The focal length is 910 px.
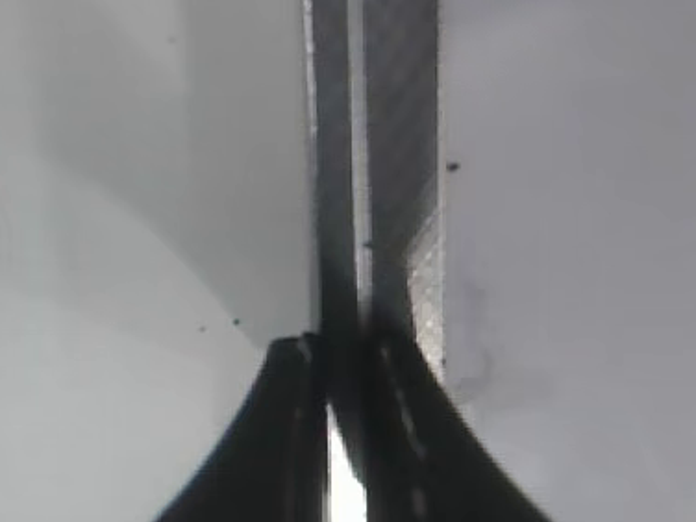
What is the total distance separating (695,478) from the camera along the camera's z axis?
14.3cm

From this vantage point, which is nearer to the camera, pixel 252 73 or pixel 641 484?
pixel 252 73

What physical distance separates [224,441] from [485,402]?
0.055 meters

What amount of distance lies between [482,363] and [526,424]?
0.49 inches

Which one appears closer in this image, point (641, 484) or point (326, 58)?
point (326, 58)

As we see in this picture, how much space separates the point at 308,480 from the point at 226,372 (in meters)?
0.049

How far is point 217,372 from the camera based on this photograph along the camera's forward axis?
132 millimetres

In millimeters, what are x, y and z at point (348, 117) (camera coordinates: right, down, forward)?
(0, -18, 114)

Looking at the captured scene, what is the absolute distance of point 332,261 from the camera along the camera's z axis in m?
0.122

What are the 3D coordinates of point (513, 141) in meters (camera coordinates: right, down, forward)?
(0.022, -0.016, 0.119)

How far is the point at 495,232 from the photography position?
4.91 inches

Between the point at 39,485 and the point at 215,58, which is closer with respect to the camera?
the point at 215,58

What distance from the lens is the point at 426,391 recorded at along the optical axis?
103mm

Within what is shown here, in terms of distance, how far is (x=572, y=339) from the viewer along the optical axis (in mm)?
132

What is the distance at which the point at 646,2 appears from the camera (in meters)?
0.113

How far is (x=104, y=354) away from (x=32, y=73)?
41 millimetres

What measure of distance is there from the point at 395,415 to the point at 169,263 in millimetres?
43

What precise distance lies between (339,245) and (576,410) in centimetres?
4.5

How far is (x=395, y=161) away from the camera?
0.381 feet

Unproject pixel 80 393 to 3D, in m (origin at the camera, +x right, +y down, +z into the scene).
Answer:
(-0.038, 0.019, 0.132)

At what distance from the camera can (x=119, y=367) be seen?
0.131 metres
